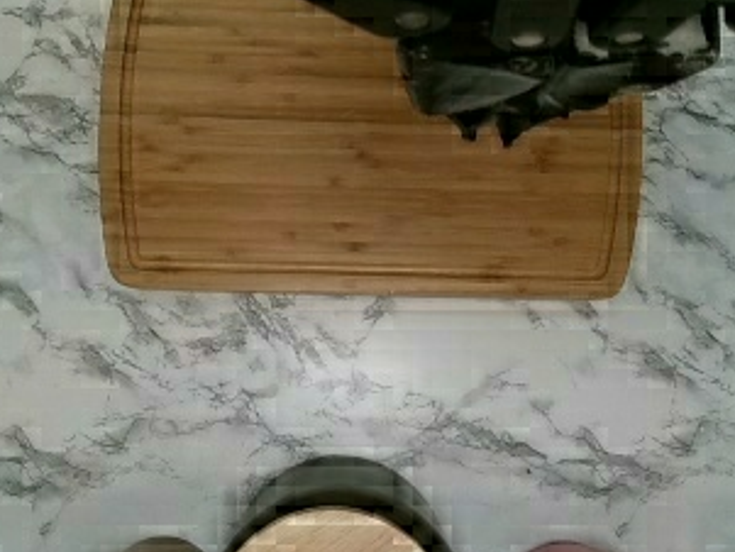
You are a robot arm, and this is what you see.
Prompt: 20 cm — is the spot at (235, 238) closer than that to the camera?
Response: no

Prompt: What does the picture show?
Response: A wooden board on a marble-patterned surface, seen from above, with a dark gripper over its upper right and a round, light wood-topped object at the bottom edge.

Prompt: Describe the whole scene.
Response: A brown wooden board with a groove near its edge lies on a white surface with grey marble veining. A dark gripper reaches in over the board from the top right. At the bottom edge, a round object with a light wood top and a dark rim is partly visible, with small parts of other rounded things on either side.

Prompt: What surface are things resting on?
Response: A white and grey marble-patterned surface

